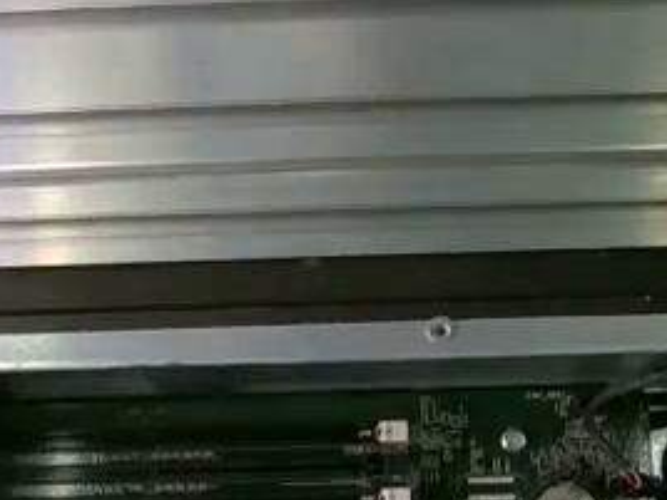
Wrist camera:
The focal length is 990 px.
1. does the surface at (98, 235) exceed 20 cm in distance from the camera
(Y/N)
Y
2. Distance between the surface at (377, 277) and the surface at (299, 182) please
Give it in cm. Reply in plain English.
Around 18.9 cm.
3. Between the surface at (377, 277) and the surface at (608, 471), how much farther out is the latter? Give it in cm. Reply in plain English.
That's about 13.9 cm.
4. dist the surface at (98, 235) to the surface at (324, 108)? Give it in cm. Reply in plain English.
~9.3 cm
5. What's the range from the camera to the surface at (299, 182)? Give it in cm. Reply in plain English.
Approximately 36.0 cm.
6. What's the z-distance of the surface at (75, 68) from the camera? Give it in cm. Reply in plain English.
That's 36.3 cm.
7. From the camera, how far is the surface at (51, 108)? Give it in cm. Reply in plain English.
The depth is 36.0 cm.
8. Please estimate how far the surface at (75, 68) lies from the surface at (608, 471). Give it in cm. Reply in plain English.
Roughly 23.2 cm in a straight line.
